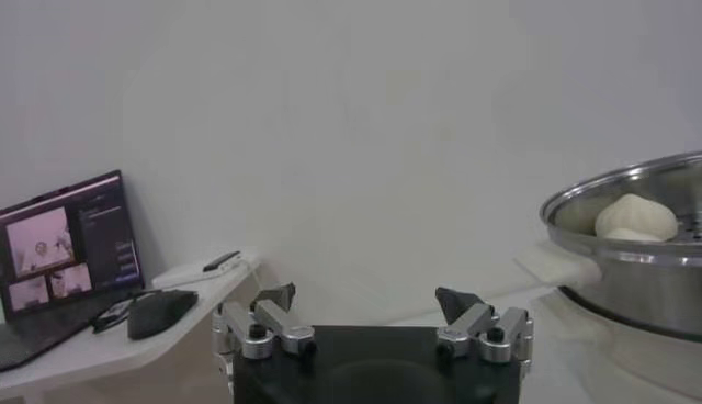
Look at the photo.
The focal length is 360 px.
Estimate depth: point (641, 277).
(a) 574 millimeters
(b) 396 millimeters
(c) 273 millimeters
c
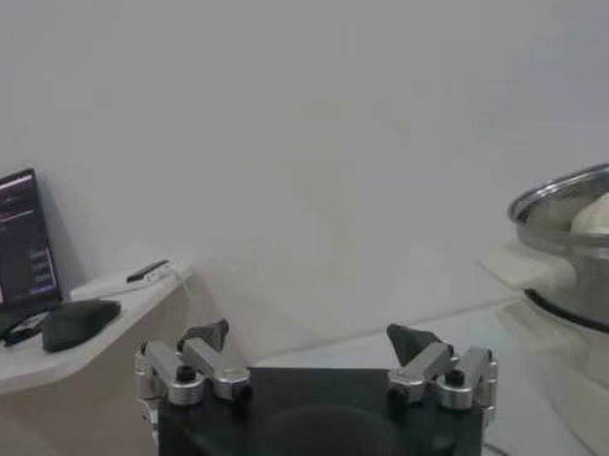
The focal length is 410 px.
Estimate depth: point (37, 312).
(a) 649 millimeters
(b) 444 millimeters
a
